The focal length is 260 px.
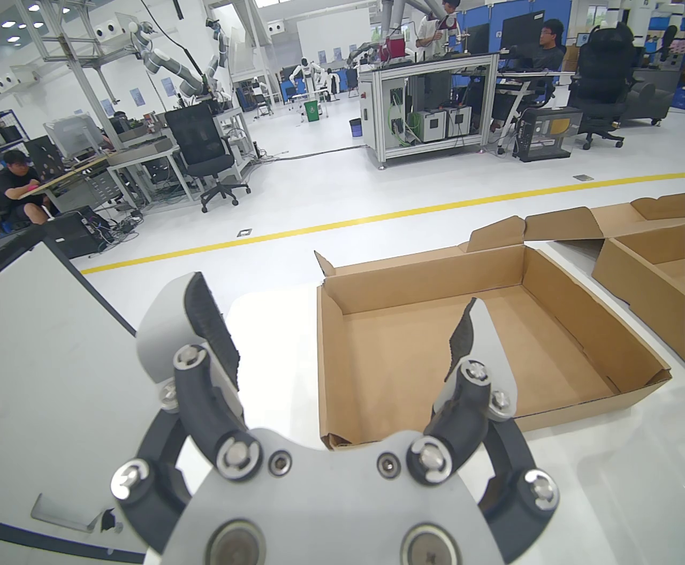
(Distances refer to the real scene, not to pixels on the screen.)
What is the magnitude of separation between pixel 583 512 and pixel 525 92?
342.4cm

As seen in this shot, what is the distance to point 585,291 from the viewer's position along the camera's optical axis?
28.2 centimetres

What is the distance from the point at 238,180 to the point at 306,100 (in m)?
4.309

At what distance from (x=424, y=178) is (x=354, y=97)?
4.827 m

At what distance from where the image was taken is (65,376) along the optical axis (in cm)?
38.7

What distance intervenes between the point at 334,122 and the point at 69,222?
4.452m

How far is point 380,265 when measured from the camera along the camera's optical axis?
588 mm

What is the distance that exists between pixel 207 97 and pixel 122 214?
190.3 centimetres

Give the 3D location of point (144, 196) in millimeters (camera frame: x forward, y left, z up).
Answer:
(3471, 2652, 1251)

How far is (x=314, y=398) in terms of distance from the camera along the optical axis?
1.078ft

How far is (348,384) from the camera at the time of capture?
30.1 centimetres

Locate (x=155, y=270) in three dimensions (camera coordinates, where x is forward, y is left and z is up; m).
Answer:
(2.075, 1.479, 0.128)

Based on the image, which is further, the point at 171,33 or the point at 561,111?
the point at 171,33

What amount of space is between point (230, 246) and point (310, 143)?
2.919 metres

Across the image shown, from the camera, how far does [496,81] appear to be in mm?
2529

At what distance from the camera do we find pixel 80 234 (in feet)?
8.280

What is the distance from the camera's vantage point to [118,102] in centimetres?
353.7

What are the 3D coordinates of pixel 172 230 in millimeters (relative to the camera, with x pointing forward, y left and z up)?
(2646, 1706, 585)

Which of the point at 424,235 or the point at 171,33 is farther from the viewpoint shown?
the point at 171,33

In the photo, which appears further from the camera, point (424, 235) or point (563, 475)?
point (424, 235)

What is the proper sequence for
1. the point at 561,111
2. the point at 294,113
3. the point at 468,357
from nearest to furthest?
1. the point at 468,357
2. the point at 561,111
3. the point at 294,113

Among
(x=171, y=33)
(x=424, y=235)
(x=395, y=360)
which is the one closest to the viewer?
(x=395, y=360)

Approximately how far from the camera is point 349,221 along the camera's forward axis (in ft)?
7.020
